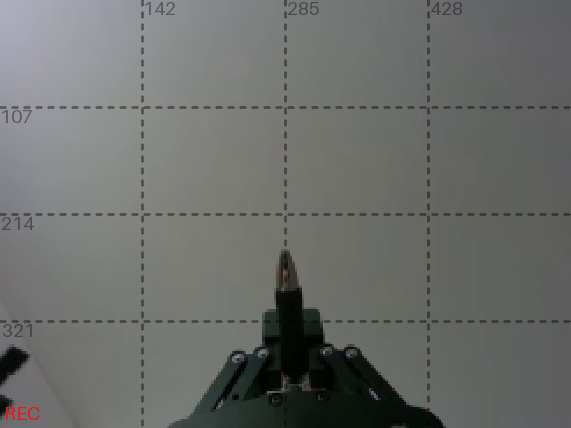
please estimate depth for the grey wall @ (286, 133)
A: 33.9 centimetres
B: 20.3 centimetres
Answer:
A
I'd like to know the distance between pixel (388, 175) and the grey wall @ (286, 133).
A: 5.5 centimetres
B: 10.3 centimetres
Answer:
B
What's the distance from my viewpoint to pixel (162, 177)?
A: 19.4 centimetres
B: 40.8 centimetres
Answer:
B
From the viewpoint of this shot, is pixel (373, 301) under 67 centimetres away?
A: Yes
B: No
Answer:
A
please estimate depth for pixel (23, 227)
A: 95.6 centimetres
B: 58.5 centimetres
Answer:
B
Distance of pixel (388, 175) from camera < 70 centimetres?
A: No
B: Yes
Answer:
B
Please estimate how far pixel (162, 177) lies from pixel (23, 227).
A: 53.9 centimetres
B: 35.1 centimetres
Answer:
B
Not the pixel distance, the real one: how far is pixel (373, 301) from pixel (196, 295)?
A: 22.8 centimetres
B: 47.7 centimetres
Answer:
A
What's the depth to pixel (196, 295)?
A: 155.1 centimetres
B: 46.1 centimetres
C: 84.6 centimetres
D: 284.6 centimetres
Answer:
B
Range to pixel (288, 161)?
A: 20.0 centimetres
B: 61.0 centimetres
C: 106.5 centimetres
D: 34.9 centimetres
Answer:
D
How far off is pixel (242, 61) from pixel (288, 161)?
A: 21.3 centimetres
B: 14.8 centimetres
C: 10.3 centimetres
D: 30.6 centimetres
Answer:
C
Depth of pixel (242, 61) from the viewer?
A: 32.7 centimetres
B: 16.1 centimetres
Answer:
A
